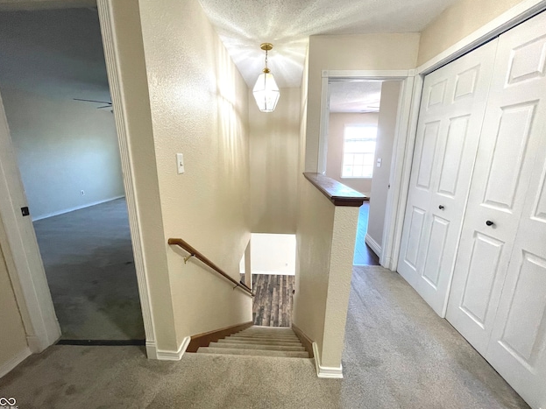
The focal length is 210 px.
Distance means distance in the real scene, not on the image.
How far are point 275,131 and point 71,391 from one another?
3.95m

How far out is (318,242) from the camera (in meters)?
1.45

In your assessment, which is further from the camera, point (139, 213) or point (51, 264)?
point (51, 264)

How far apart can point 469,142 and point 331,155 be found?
17.1ft

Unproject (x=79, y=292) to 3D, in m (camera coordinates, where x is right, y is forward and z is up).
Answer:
(-1.94, 2.05, -0.89)

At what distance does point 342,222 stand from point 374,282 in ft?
5.02

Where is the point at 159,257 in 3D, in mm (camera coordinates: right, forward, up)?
(-664, 1197, -311)

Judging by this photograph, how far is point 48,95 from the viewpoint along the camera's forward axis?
4.32 m

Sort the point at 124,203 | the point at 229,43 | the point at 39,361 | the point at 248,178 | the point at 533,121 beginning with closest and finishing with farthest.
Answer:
1. the point at 533,121
2. the point at 39,361
3. the point at 229,43
4. the point at 248,178
5. the point at 124,203

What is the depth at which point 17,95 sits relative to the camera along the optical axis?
3.97m

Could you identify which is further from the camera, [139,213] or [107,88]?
[107,88]

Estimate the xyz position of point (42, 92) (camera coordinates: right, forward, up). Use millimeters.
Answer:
(-4685, 4153, 2280)

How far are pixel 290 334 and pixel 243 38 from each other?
337 cm

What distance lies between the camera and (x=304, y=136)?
2.40 meters

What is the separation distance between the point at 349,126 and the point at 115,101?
21.4 feet

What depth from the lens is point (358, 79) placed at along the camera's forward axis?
2099 millimetres

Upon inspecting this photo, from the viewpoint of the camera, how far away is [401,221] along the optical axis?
87.8 inches

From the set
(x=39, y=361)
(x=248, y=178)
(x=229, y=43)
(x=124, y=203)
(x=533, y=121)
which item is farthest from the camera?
(x=124, y=203)

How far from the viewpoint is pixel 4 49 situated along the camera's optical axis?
2.33 m

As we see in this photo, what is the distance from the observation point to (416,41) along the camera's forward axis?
6.50 ft

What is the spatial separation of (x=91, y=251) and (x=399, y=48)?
4.51 meters

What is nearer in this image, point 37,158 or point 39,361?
point 39,361

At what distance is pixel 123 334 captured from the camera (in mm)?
1570
